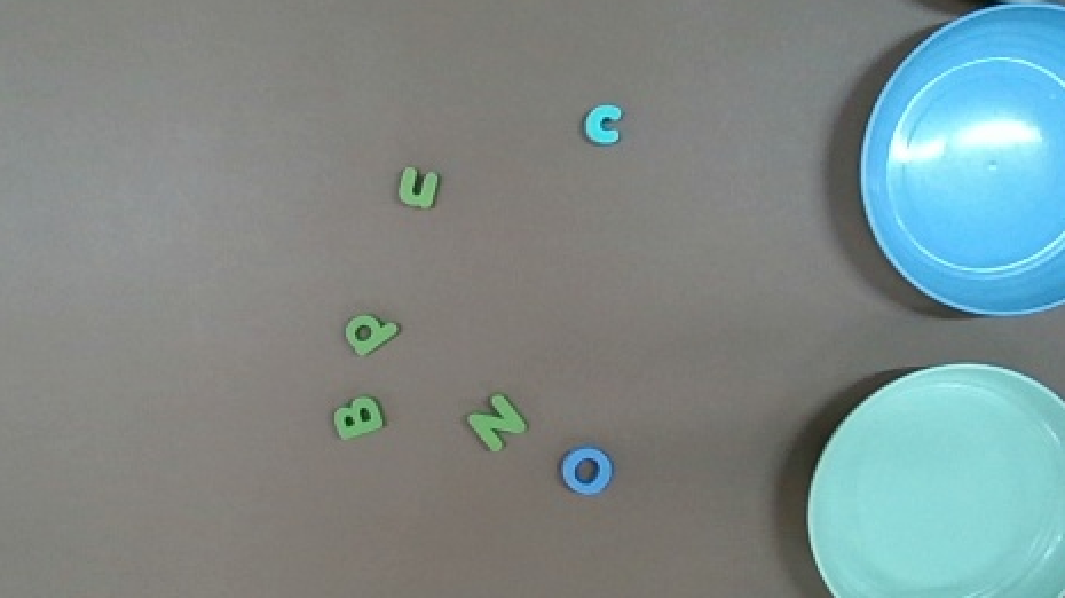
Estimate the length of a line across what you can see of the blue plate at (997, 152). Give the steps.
Real size ≈ 19.6 cm
Edges: (996, 8), (996, 315)
Size in the image = 315 − 8 = 307 px
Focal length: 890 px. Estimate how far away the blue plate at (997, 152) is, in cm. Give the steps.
Distance from the camera = focal length × real size ÷ size in the image = 890 × 19.6 ÷ 307 = 56.8 cm
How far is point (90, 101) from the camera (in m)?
0.597
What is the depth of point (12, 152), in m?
0.602
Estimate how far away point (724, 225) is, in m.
0.599
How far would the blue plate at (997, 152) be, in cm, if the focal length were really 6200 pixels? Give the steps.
Distance from the camera = focal length × real size ÷ size in the image = 6200 × 19.6 ÷ 307 = 395.8 cm
